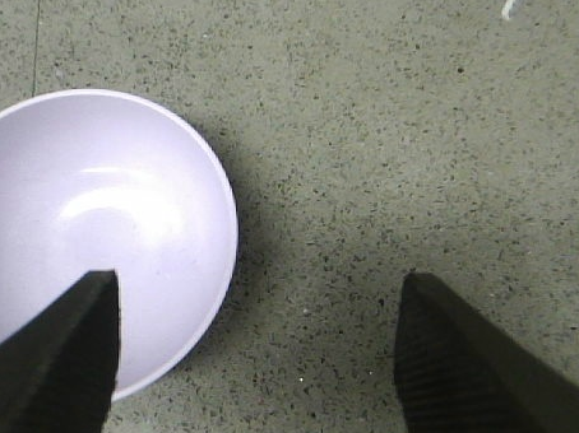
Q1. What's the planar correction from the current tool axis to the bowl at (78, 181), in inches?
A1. 3.4 left / 1.9 down

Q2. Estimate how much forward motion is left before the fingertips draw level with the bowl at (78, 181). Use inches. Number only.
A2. 7.1

